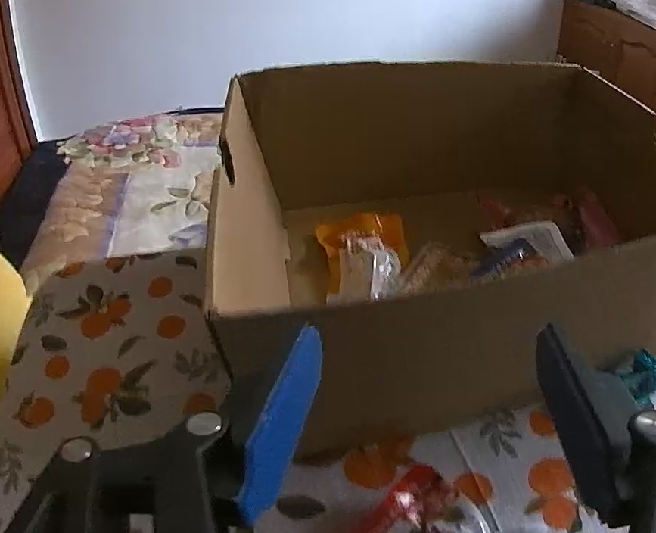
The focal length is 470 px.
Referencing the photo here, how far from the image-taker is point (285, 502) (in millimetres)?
218

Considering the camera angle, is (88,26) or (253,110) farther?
(88,26)

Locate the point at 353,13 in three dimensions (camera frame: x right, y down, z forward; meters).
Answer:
(0.070, -1.050, 1.741)

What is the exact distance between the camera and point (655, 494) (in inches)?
2.01

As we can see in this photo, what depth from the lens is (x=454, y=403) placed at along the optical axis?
0.724 feet

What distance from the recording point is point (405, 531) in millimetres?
193

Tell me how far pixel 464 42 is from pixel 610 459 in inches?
85.21

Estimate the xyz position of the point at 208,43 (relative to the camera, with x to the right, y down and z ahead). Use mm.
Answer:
(-541, -900, 1750)

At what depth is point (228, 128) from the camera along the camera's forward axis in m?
0.26

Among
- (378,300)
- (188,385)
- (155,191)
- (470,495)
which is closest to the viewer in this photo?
(378,300)

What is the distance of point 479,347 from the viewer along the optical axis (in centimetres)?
18.6

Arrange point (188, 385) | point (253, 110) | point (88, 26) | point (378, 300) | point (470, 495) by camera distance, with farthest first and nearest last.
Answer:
point (88, 26), point (253, 110), point (188, 385), point (470, 495), point (378, 300)

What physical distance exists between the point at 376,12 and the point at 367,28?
8.0 centimetres

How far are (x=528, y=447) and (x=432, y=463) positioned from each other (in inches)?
2.15

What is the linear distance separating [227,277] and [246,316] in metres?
0.04

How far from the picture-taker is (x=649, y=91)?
1.37 m

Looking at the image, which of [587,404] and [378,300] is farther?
[378,300]

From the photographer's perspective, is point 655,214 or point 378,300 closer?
point 378,300

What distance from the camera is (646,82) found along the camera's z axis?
1370 millimetres

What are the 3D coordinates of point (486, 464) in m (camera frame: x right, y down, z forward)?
(0.079, 0.109, 0.223)

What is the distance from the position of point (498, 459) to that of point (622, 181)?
0.24m

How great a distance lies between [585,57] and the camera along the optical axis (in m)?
1.70

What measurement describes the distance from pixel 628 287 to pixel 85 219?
0.84 metres
